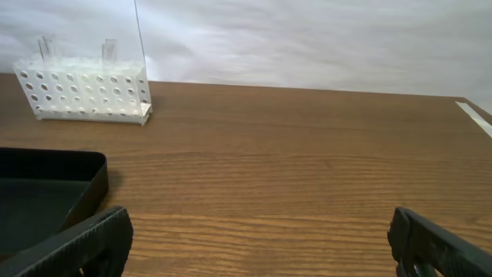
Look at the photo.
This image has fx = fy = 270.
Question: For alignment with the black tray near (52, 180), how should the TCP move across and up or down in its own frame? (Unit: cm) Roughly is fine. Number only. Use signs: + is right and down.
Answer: -27, 13

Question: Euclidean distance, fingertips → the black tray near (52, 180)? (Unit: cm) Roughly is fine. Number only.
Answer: 35

